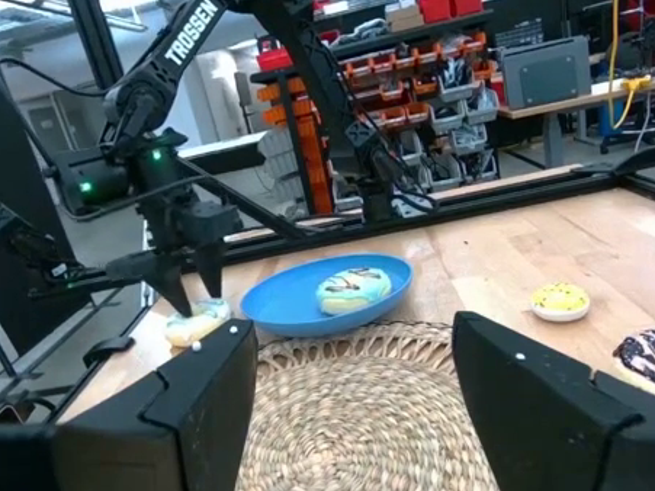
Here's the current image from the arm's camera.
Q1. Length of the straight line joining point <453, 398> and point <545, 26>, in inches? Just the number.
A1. 191.6

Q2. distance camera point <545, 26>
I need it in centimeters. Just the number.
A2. 432.1

